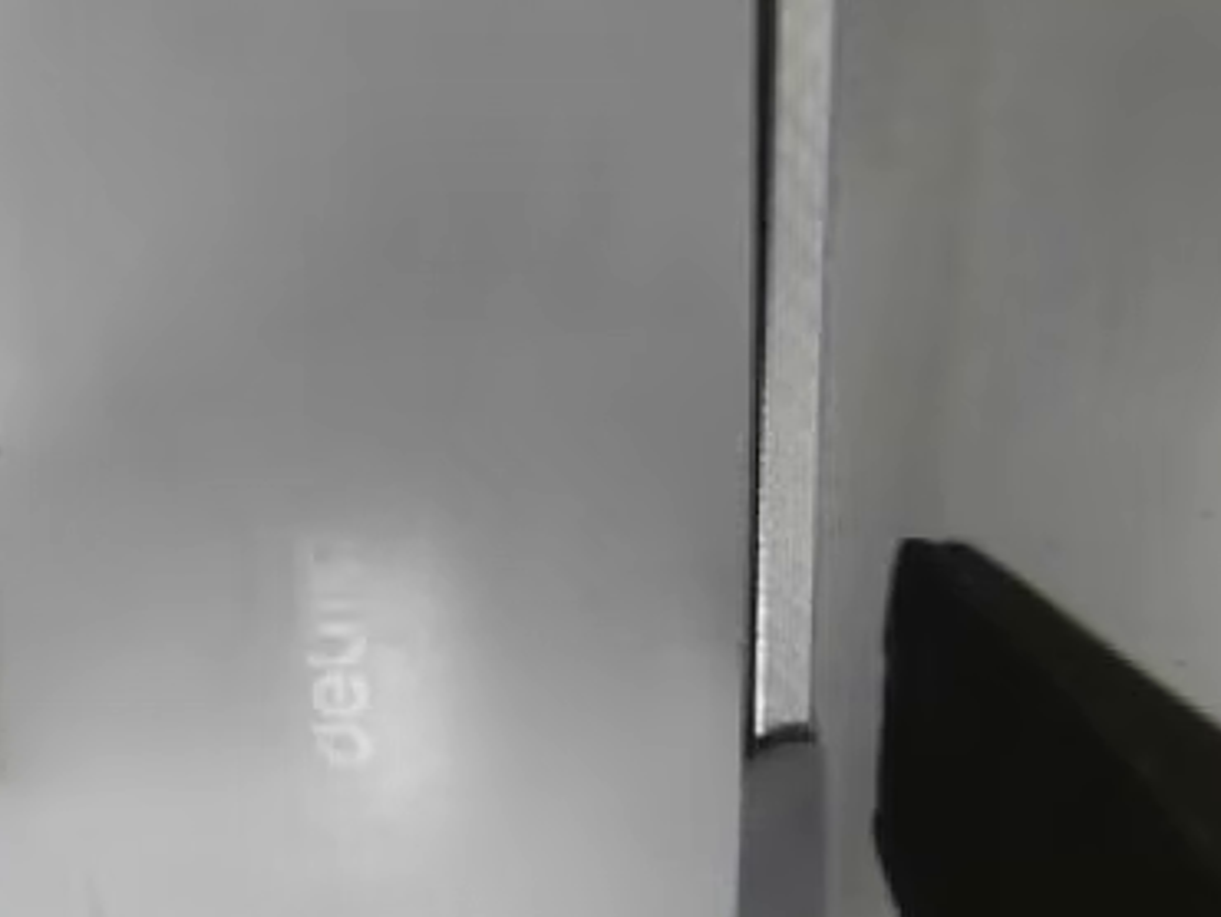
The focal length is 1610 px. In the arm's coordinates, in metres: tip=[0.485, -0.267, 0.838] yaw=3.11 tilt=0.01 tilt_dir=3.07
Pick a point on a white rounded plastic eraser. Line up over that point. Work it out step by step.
White rounded plastic eraser: at (325, 413)
Going straight down, the gripper lands at: (411, 658)
Gap right in the picture ≈ -0.006 m
Gap up in the picture ≈ 0.021 m
Picture right, in the arm's axes = (cos(yaw), sin(yaw)) = (cos(3.11), sin(3.11)) = (-1.000, 0.032)
Picture up, in the arm's axes = (-sin(yaw), cos(yaw)) = (-0.032, -1.000)
Move = gap right · picture right + gap up · picture up = -0.006 · (-1.000, 0.032) + 0.021 · (-0.032, -1.000) = (0.005, -0.021) m
Goal = tip + move = (0.485, -0.267) + (0.005, -0.021) = (0.490, -0.288) m
Length of the move = √(0.005² + (-0.021)²) = 0.022 m
Lined up before the move (within 0.02 m)? 0.022 ≥ 0.02, so no
